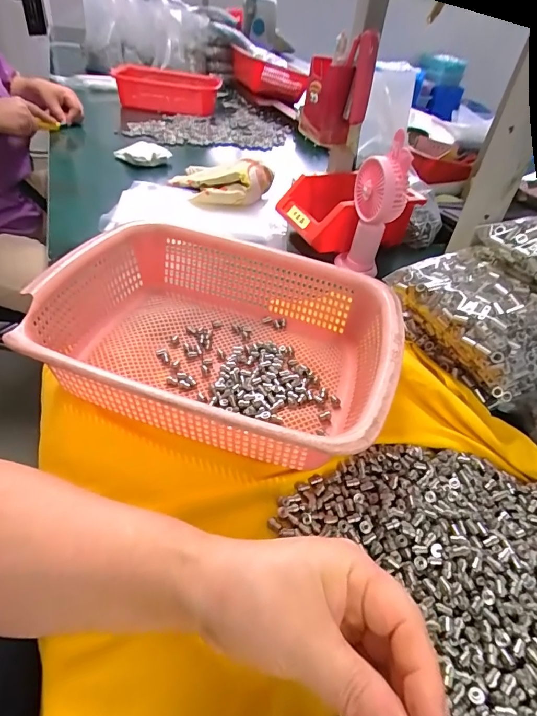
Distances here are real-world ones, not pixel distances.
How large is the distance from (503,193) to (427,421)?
0.790 feet

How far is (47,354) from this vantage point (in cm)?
28.5

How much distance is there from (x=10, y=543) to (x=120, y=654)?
0.293ft

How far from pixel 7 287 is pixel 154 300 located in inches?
23.90

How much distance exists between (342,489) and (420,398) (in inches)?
4.93

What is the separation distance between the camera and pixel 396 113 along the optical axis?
2.438 ft

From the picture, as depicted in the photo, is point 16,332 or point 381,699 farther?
point 16,332

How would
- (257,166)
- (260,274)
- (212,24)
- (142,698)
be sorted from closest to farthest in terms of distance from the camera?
(142,698)
(260,274)
(257,166)
(212,24)

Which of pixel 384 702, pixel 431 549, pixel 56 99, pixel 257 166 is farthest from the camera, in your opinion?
pixel 56 99

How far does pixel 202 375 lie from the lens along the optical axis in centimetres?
38.9

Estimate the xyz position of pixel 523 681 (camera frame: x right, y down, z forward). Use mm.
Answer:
(142, 180, 232)

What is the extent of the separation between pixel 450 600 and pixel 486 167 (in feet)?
1.263

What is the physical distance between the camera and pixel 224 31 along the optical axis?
1.420 metres

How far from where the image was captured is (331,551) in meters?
0.195

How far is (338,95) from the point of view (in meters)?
0.593

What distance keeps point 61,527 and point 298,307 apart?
0.302m

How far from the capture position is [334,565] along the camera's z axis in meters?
0.188

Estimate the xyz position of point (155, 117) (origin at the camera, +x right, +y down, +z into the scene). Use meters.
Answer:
(-0.306, -0.651, 1.131)

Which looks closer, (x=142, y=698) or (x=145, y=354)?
(x=142, y=698)

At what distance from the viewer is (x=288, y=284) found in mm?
434

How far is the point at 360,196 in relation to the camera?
1.727 ft

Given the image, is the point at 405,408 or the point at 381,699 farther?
the point at 405,408

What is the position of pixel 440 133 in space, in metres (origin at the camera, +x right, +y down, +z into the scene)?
(0.362, -0.473, 0.882)
